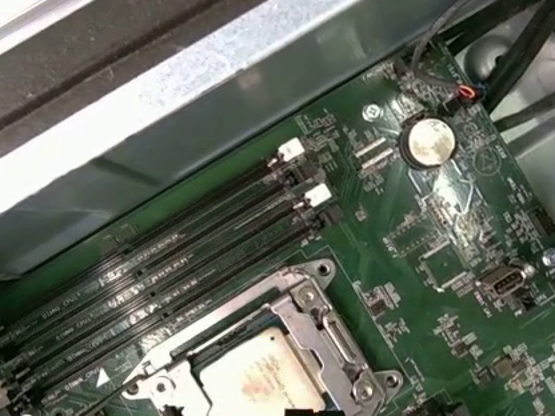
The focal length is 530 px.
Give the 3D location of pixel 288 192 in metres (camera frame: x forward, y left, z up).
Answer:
(0.218, -0.005, 0.006)

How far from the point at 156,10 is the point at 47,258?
0.169 meters

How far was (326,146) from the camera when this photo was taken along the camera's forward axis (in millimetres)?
224

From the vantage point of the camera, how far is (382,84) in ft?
0.740

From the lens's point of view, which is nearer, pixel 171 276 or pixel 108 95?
pixel 108 95

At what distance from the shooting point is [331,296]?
0.224m

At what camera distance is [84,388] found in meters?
0.217

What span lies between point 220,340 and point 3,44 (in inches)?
6.54

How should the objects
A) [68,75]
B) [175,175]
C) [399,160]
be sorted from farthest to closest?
[399,160]
[175,175]
[68,75]

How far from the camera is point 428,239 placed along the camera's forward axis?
0.226m

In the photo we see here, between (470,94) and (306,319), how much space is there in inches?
4.38

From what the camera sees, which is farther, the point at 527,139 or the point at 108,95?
the point at 527,139

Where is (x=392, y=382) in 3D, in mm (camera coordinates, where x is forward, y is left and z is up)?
(225, -49, -74)

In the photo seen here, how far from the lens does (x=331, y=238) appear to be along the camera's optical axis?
0.224 meters

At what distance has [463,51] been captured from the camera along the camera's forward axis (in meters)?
0.244

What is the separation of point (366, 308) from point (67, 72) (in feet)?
0.584

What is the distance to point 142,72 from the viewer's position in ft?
0.240
